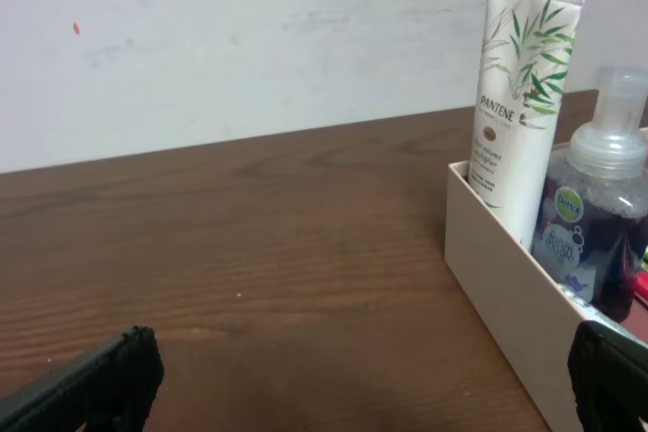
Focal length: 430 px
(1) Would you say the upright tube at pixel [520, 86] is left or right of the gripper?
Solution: right
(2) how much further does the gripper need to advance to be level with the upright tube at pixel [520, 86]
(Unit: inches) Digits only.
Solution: 6.8
